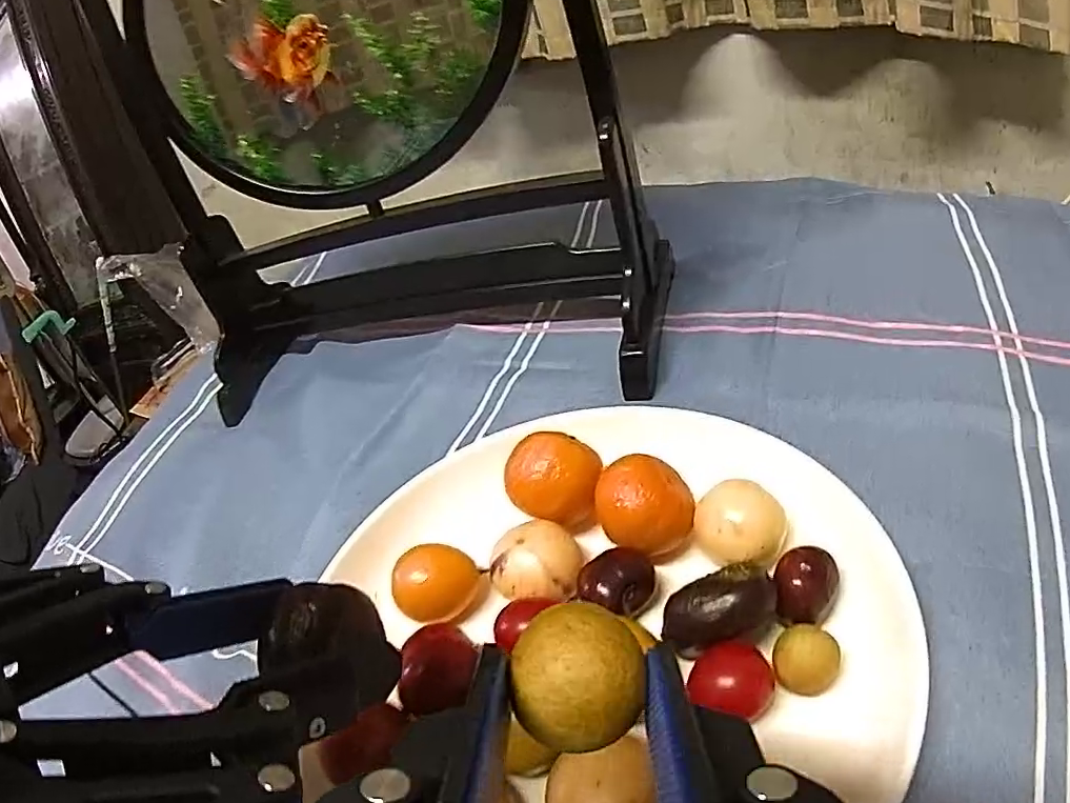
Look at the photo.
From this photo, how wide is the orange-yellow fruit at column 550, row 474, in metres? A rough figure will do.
0.04 m
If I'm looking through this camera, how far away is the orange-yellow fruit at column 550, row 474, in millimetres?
Close to 279 mm.
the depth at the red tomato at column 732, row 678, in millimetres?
Close to 213 mm.
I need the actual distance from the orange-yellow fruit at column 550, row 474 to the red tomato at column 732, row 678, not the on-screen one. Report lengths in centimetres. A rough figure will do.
Estimated: 12 cm.
